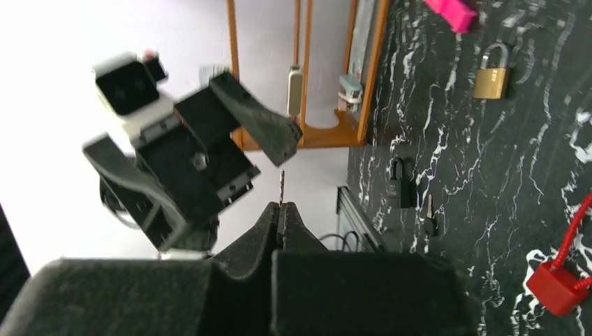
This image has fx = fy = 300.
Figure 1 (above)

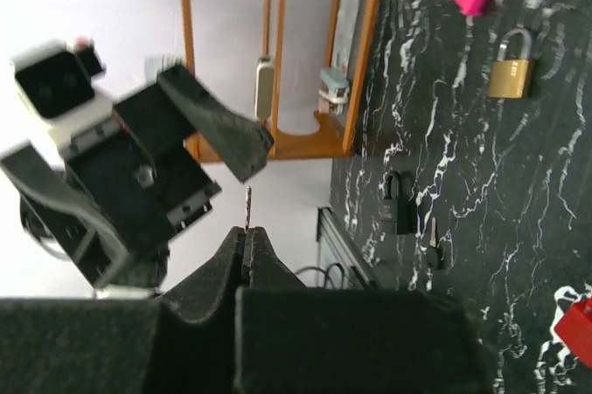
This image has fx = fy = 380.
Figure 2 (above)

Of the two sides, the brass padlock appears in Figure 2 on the right.
